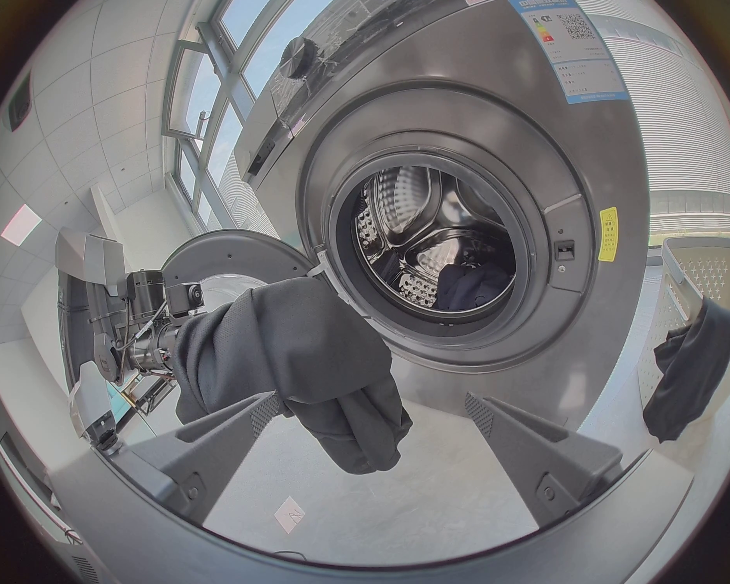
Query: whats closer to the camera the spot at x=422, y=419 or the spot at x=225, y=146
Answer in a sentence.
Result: Between the spot at x=422, y=419 and the spot at x=225, y=146, the one that comes first in depth is the spot at x=422, y=419.
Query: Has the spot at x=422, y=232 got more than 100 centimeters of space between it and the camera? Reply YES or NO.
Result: NO
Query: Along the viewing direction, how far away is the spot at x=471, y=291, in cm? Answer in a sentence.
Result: The spot at x=471, y=291 sits 38.1 centimeters from the camera.
